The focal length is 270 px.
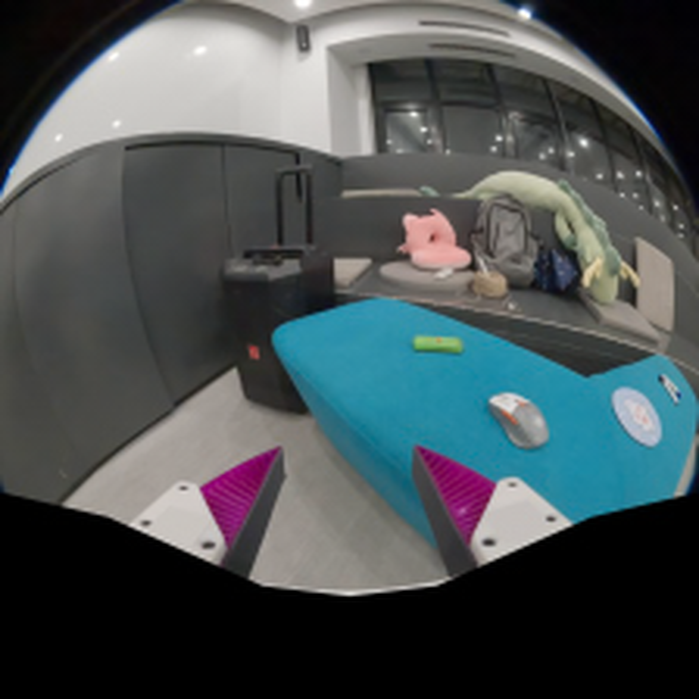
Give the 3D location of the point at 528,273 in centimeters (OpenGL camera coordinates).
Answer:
(79.5, 33.5, -98.8)

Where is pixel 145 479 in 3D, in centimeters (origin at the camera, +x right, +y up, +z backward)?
(-74.2, -47.3, -68.1)

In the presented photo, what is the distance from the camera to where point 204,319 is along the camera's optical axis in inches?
42.67

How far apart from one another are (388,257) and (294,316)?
2.711 feet

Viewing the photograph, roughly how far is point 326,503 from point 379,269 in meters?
1.084

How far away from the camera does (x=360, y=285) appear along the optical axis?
1.111 metres

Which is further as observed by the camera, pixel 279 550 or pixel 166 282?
pixel 166 282

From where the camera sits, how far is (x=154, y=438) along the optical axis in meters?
0.865

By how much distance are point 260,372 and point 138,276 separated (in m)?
0.603

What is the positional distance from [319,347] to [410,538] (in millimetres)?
570

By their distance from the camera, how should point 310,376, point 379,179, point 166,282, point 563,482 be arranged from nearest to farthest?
point 563,482 < point 310,376 < point 166,282 < point 379,179

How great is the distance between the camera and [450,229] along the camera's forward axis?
121.9 cm

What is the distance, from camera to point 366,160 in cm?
170.5

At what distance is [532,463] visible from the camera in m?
0.295

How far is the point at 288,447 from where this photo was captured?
2.957 feet

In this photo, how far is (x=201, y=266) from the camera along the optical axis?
3.275 feet

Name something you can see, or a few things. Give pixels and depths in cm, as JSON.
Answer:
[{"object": "grey partition wall", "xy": [126, 266], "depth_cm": 66.3}, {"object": "teal table", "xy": [407, 382], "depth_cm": 49.8}, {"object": "dark bin", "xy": [263, 313], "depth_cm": 80.7}, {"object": "grey computer mouse", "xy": [516, 416], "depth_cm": 34.6}]

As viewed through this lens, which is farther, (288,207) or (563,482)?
(288,207)
